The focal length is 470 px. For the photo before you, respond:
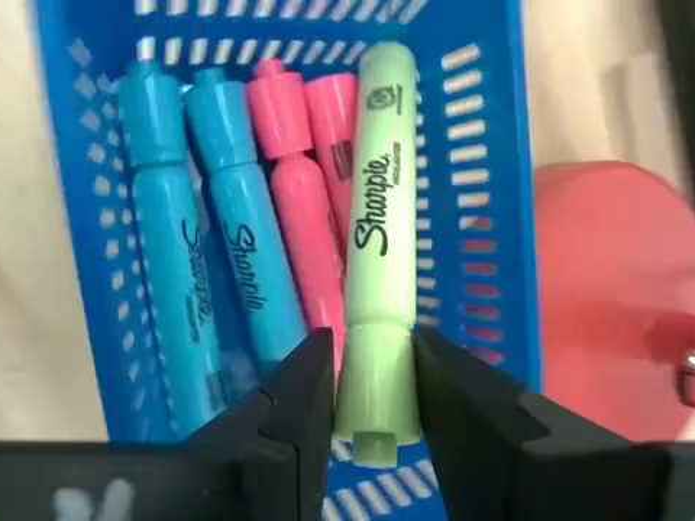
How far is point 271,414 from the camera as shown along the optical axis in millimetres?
65

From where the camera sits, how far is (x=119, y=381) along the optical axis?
0.319 ft

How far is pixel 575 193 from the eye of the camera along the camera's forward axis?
187 millimetres

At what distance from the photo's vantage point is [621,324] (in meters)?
0.198

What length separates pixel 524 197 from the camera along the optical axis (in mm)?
126

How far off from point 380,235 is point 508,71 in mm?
55

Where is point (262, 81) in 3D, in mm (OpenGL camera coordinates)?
(-24, 50, -131)

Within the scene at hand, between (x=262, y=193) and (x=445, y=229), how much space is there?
0.058 meters

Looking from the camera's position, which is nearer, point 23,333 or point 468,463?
point 468,463

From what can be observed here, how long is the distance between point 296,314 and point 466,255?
0.179 feet

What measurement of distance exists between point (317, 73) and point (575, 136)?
0.134 metres

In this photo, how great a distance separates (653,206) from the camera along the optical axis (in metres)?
0.204

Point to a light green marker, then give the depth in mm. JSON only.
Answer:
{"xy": [380, 217], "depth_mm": 112}

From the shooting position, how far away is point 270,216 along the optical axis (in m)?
0.137

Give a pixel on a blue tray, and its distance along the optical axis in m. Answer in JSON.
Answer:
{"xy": [487, 172], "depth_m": 0.133}

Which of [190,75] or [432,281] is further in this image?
[432,281]

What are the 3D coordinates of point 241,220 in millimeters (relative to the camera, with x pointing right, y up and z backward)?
(-30, 11, -132)

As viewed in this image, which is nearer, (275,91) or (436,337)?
(436,337)

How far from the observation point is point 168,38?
0.370 feet
